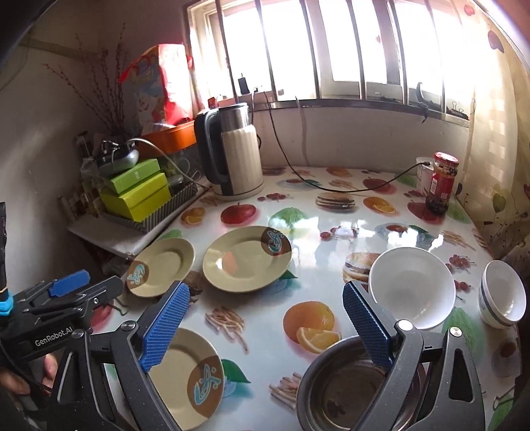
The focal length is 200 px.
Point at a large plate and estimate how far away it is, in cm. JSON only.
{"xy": [249, 258], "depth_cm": 33.2}
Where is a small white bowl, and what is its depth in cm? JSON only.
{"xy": [409, 280], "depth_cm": 19.1}
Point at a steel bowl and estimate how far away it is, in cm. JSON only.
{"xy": [343, 382], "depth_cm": 15.6}
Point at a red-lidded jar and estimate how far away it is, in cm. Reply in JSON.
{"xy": [435, 205], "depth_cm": 34.5}
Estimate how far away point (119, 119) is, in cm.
64.1
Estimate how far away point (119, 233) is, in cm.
48.7
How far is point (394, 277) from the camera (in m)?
0.198
